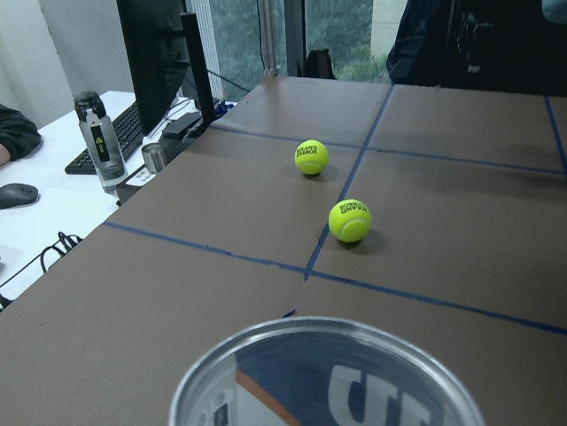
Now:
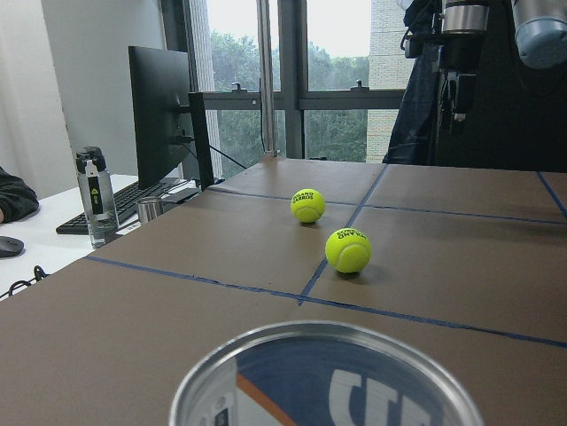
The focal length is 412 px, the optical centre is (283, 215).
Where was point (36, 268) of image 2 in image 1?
[60, 234]
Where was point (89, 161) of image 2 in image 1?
[89, 111]
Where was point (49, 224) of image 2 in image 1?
[55, 161]
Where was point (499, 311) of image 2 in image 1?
[483, 286]
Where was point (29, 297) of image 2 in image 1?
[62, 274]
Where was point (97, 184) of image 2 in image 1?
[101, 132]
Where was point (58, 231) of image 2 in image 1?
[67, 171]
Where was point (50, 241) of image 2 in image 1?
[62, 183]
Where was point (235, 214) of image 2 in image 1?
[239, 162]
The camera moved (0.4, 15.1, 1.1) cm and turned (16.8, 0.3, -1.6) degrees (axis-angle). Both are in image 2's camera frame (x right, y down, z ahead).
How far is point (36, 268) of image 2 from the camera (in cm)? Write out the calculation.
Same point in image 1: (60, 234)
Lens distortion: small
Corrected for the turn = (60, 234) rotated by (-16.8, -0.3, 1.6) degrees = (42, 354)
Disparity in y = 354 - 268 = 86 px
Pixels from centre = 354 - 215 = 139 px
Depth = (focal length × move down - pixels from centre × move ahead) / disparity = (412 × 15.1 - 139 × 1.1) / 86 = (6221.2 - 152.9) / 86 = 6068.3 / 86 = 70.6 cm
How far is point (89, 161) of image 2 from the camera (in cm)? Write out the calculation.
Same point in image 1: (89, 111)
Lens distortion: small
Corrected for the turn = (89, 111) rotated by (-16.8, -0.3, 1.6) degrees = (94, 229)
Disparity in y = 229 - 161 = 68 px
Pixels from centre = 229 - 215 = 14 px
Depth = (focal length × move down - pixels from centre × move ahead) / disparity = (412 × 15.1 - 14 × 1.1) / 68 = (6221.2 - 15.4) / 68 = 6205.8 / 68 = 91.3 cm
